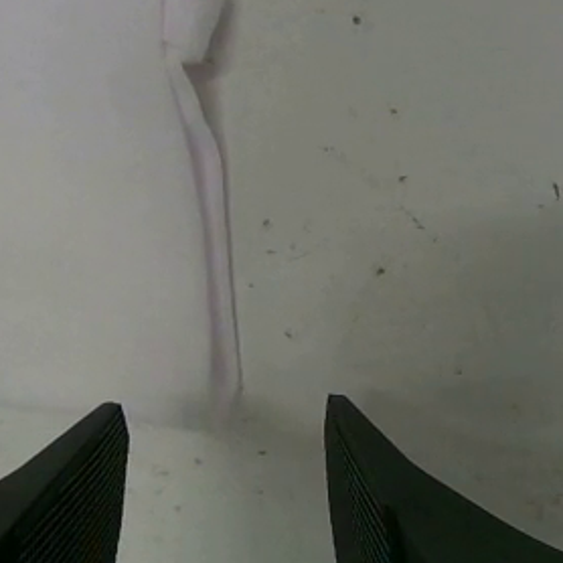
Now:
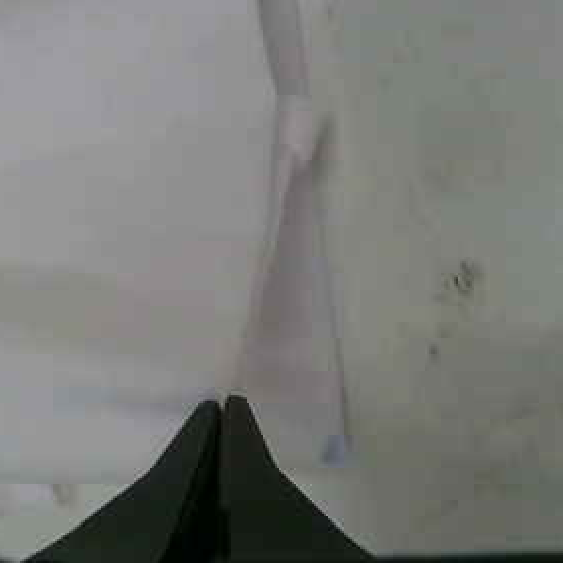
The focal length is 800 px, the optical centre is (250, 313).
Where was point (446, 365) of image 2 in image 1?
out of view
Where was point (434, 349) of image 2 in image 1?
out of view
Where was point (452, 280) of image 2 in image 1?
out of view
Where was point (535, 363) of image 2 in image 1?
out of view
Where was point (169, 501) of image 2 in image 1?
on the gripper
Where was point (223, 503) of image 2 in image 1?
on the gripper
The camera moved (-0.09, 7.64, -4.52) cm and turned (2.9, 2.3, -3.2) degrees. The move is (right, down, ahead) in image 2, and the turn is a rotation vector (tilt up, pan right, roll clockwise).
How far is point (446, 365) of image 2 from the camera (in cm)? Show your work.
In image 1: out of view, so can't triangulate
Estimated depth ~ 18.9 cm
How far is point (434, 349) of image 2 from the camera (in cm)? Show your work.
In image 1: out of view, so can't triangulate
Estimated depth ~ 19.1 cm
